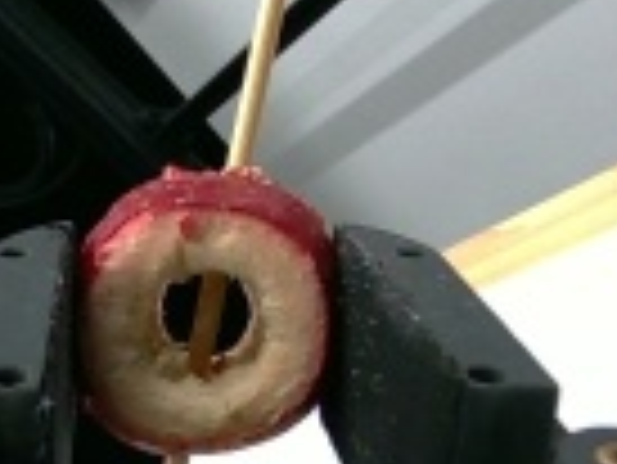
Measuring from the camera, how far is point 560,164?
1717 millimetres

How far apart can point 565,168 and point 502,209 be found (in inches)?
5.19

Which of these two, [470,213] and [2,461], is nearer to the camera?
[2,461]

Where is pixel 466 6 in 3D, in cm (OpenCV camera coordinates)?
(23.6, -35.1, 161.0)

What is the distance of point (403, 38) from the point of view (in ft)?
5.482

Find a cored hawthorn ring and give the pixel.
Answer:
(209, 308)

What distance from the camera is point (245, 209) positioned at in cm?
10.6

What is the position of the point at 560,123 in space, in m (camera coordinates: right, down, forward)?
(0.392, -0.172, 1.675)

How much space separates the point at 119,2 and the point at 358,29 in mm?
437

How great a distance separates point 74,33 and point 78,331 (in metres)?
1.522

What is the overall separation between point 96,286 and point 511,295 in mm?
373

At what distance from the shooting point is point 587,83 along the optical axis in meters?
1.622

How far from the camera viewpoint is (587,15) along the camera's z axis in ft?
5.122

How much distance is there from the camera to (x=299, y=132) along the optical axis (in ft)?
6.054

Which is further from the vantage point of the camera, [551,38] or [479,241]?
[551,38]

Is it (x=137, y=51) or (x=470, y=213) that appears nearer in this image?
(x=137, y=51)

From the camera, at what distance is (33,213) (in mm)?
1592

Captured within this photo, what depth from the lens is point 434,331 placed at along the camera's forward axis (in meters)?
0.086
